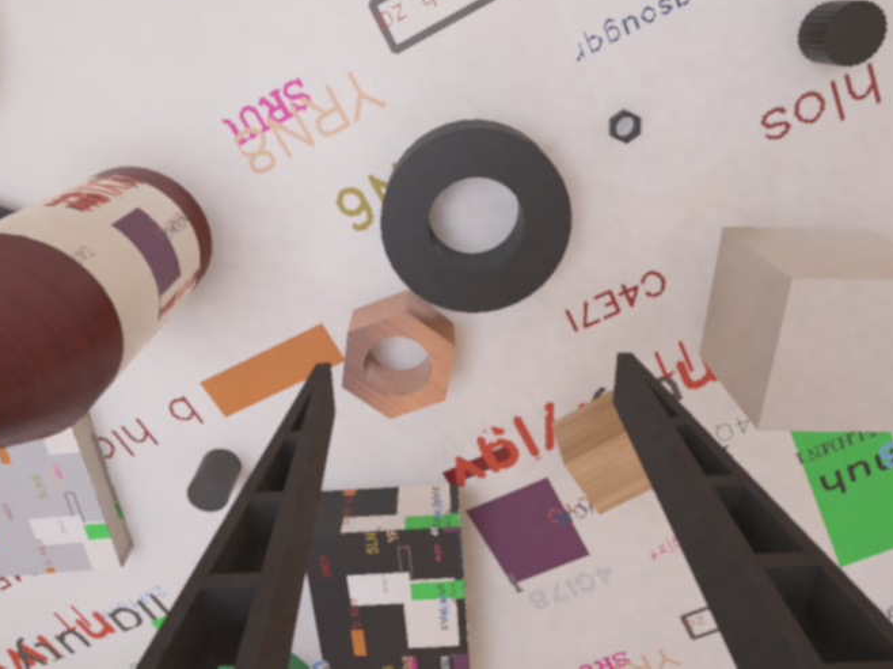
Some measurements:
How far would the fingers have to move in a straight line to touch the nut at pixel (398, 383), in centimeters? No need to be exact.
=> About 11 cm
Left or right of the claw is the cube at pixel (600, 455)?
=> Right
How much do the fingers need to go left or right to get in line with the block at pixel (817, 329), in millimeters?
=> 107 mm right
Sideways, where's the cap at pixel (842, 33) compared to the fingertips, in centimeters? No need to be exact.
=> 12 cm right
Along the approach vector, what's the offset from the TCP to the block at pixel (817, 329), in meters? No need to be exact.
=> About 0.05 m
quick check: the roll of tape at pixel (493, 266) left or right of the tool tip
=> Right
